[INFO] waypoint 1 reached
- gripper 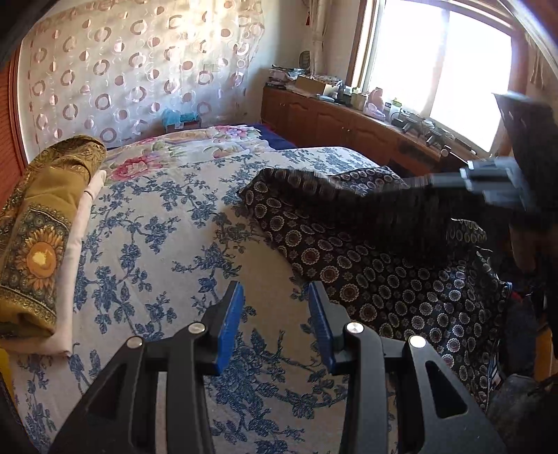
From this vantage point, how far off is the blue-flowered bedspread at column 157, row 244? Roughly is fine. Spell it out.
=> nineteen centimetres
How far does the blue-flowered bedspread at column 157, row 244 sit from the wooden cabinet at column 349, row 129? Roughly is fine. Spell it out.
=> one hundred forty-eight centimetres
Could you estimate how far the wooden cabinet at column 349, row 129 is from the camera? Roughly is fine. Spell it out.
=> one hundred thirty-two centimetres
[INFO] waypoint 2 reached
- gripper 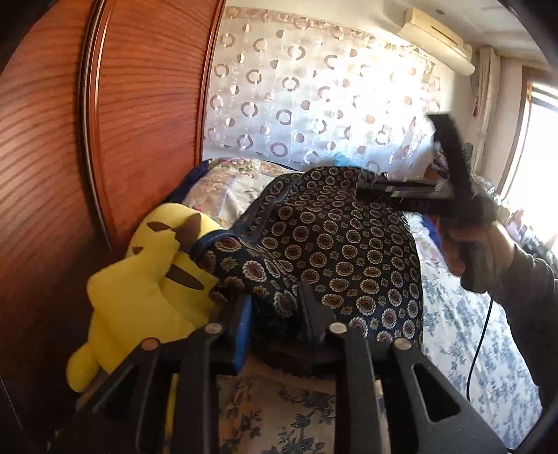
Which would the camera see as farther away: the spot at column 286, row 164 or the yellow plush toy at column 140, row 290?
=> the spot at column 286, row 164
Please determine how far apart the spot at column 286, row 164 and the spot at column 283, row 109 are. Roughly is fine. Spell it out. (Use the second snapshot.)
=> fifty-two centimetres
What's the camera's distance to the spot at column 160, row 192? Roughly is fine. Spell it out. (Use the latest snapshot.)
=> seventy-one centimetres
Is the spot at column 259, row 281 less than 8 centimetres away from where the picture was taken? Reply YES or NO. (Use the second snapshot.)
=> NO
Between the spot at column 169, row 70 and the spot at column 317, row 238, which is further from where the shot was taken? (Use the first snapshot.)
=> the spot at column 169, row 70
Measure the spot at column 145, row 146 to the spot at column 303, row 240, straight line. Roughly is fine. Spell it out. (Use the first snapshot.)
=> one hundred fifteen centimetres
